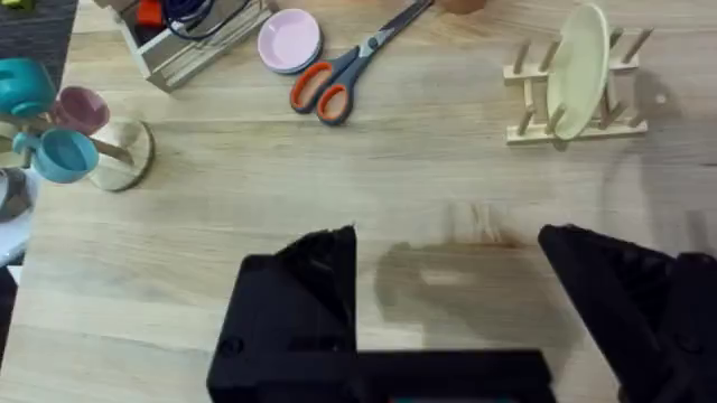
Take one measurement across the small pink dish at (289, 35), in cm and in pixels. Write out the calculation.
True size ≈ 8.0 cm
Opposite edges: (261, 57), (317, 23)
Size in pixels = √((317 - 261)² + (57 - 23)²) = 66 px
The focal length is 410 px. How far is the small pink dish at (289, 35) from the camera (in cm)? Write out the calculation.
Depth = focal length · true size / size in pixels = 410 · 8.0 / 66 = 49.7 cm
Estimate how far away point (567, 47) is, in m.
0.374
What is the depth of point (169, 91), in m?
0.538
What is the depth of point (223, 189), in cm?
49.5
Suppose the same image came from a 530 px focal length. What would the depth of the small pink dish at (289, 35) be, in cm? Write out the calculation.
Depth = focal length · true size / size in pixels = 530 · 8.0 / 66 = 64.2 cm
